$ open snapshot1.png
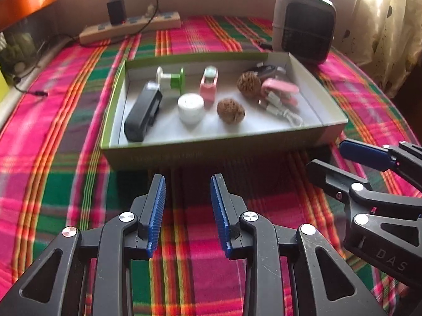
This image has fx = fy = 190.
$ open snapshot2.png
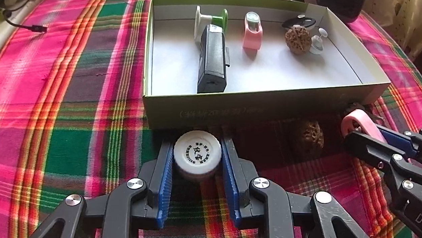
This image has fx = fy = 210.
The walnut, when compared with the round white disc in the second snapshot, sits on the right.
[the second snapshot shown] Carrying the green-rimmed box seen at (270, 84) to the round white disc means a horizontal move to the left in the frame.
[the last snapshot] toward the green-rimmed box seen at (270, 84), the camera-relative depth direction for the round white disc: farther
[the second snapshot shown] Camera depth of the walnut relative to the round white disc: farther.
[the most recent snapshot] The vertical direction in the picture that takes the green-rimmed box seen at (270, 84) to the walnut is up.
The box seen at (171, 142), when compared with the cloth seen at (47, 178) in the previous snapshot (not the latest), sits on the right.
